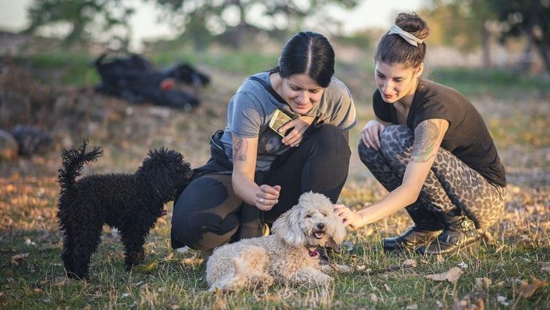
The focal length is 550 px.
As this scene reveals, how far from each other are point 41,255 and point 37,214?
189 cm

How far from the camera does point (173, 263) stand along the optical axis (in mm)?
4673

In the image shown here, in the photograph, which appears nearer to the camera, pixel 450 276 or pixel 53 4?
pixel 450 276

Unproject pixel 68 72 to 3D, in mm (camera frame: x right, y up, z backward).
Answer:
(-6503, 2588, -17307)

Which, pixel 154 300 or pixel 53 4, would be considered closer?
pixel 154 300

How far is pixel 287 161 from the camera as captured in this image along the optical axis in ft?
15.1

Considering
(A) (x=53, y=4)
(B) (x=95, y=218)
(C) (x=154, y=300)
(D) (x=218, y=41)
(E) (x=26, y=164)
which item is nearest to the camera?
(C) (x=154, y=300)

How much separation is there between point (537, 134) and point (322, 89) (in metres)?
11.2

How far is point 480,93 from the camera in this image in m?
23.1

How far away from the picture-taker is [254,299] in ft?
11.7

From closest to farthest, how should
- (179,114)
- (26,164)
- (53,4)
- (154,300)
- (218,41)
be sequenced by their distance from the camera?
1. (154,300)
2. (26,164)
3. (179,114)
4. (53,4)
5. (218,41)

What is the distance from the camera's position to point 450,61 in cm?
5685

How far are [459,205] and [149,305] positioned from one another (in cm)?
255

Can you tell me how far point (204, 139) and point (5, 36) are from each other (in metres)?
13.2

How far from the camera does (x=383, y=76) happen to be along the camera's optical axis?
4304 millimetres

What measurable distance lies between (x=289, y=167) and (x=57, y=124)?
31.2ft

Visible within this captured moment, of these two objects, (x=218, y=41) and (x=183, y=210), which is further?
(x=218, y=41)

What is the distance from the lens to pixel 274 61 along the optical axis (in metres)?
20.5

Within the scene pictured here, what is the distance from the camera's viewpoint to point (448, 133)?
4416 mm

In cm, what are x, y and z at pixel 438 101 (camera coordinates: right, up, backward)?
(126, 41, -426)

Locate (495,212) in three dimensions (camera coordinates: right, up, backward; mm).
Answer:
(1822, -479, -4560)

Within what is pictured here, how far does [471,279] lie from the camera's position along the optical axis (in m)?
3.83

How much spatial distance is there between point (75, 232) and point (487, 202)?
3281 mm
